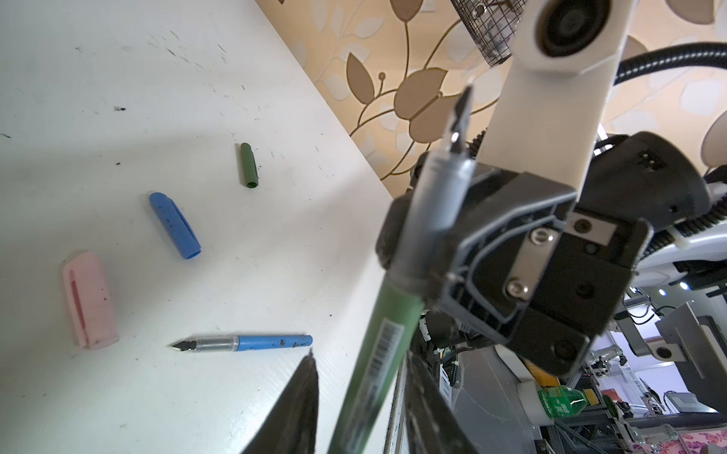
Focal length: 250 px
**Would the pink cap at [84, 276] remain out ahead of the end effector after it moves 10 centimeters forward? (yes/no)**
No

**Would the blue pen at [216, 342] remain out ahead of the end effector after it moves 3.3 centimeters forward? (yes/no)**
Yes

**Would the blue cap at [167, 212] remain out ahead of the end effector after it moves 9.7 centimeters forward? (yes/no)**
Yes

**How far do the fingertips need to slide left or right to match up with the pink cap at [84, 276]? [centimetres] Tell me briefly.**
Close to 17.5 centimeters left.

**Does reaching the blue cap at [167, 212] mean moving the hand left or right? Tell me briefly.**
Hmm, left.

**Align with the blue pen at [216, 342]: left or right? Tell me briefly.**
Looks like left.

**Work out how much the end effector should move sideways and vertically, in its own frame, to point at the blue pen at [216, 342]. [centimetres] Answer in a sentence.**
It's 11.4 centimeters left and 7.9 centimeters down in the gripper's frame.

